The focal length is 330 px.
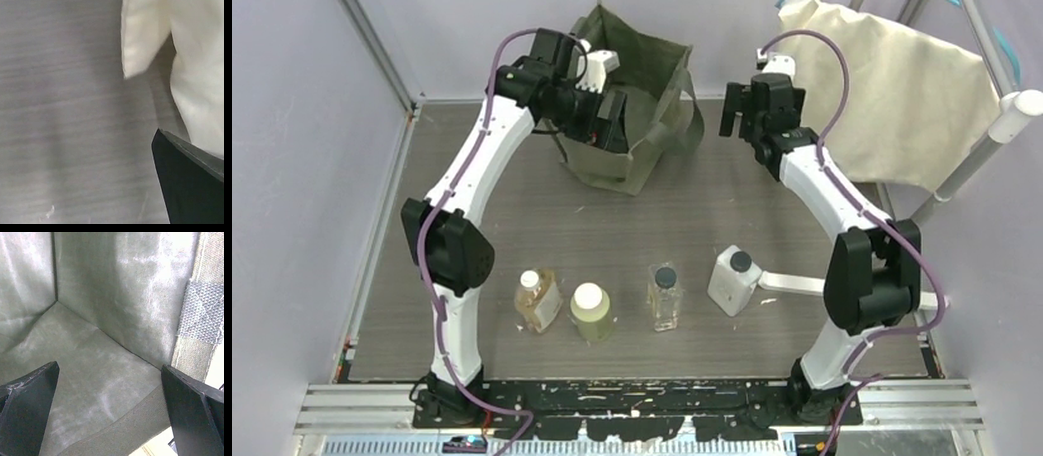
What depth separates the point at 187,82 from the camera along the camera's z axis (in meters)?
0.262

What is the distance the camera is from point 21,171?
0.322m

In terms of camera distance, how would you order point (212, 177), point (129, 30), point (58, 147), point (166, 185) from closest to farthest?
point (212, 177)
point (166, 185)
point (129, 30)
point (58, 147)

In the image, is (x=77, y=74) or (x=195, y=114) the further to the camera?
(x=77, y=74)

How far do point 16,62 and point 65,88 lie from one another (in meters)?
0.061

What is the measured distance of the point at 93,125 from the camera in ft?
1.115

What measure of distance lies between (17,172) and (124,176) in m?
0.107

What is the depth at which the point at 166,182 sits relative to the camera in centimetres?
13.8

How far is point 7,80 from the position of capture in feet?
1.095

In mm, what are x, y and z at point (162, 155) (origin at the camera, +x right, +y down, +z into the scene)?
(21, 18, 144)

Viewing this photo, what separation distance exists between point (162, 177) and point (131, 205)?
19.9 cm

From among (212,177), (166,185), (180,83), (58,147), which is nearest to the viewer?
(212,177)

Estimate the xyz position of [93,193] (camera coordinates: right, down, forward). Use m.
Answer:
(-0.019, 0.081, 0.330)

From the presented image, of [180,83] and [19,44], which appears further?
[19,44]

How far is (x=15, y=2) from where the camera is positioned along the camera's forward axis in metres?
0.348

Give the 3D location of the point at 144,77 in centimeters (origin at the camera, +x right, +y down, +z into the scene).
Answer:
(3.4, -3.7, 35.5)

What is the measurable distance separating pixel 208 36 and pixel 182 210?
0.103 metres

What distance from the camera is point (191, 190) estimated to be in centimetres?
11.2

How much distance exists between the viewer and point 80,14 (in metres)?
0.356

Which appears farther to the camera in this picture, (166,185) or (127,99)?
(127,99)

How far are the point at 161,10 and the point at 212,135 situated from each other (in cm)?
11.4

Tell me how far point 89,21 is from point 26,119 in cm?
12.8

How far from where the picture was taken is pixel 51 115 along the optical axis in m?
0.335
